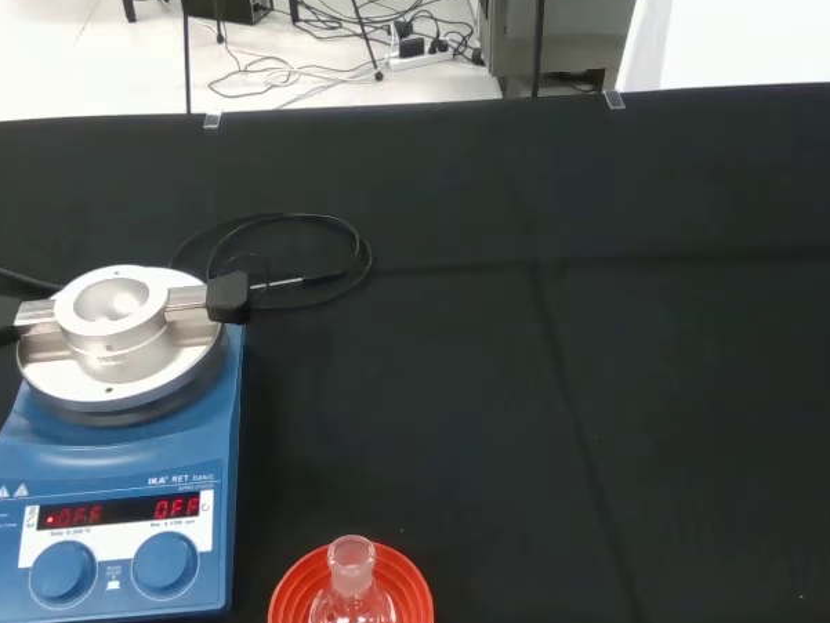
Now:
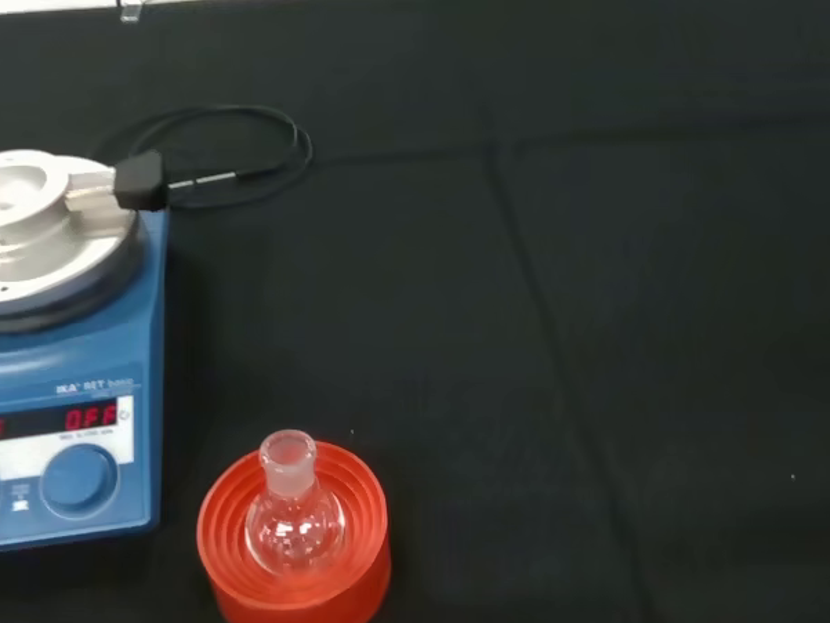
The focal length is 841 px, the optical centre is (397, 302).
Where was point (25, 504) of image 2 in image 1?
[117, 584]
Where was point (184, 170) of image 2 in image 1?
[258, 273]
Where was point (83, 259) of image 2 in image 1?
[176, 364]
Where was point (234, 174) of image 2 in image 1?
[301, 279]
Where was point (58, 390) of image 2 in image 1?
[149, 481]
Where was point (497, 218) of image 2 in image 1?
[538, 332]
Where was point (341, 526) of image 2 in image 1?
[393, 622]
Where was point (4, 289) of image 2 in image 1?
[109, 390]
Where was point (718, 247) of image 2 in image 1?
[742, 371]
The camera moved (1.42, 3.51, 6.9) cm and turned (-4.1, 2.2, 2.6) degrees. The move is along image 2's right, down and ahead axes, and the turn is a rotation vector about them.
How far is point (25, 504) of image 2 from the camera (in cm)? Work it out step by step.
Match in image 1: (117, 584)
Lens distortion: small
With the camera's turn undone = (117, 584) rotated by (4.1, -2.2, -2.6) degrees = (99, 535)
Parallax in x = 99 - 25 = 74 px
Pixels from centre = 99 - 397 = -298 px
Depth = (focal length · move right - pixels from centre · move ahead) / parallax = (841 · 1.42 - (-298) · 6.9) / 74 = (1194.22 - (-2056.2)) / 74 = 3250.42 / 74 = 43.9 cm
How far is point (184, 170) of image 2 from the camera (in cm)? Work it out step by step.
Match in image 1: (258, 273)
Lens distortion: small
With the camera's turn undone = (258, 273) rotated by (4.1, -2.2, -2.6) degrees = (221, 219)
Parallax in y = 219 - 170 = 49 px
Pixels from centre = 219 - 302 = -83 px
Depth = (focal length · move down - pixels from centre · move ahead) / parallax = (841 · 3.51 - (-83) · 6.9) / 49 = (2951.91 - (-572.7)) / 49 = 3524.61 / 49 = 71.9 cm
